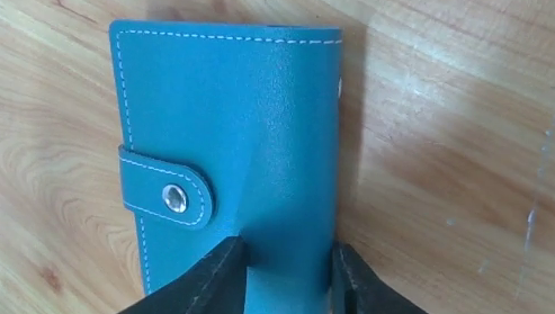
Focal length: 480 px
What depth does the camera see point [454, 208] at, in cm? 13 cm.
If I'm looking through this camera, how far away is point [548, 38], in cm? 11 cm.
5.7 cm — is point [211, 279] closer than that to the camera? No.
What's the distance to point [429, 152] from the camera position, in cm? 13 cm.
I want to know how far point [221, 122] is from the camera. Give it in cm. 13 cm.
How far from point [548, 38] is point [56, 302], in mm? 252 mm.
